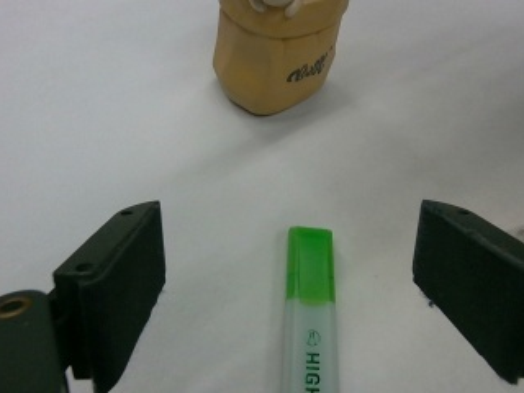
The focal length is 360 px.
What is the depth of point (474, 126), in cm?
25.6
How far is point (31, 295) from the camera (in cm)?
6.6
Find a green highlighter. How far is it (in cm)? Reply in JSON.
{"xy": [310, 311], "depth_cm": 16.6}
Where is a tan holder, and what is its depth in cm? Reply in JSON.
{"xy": [275, 63], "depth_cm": 21.0}
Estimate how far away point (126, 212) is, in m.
0.09
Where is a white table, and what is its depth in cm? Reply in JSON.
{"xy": [79, 148], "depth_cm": 22.2}
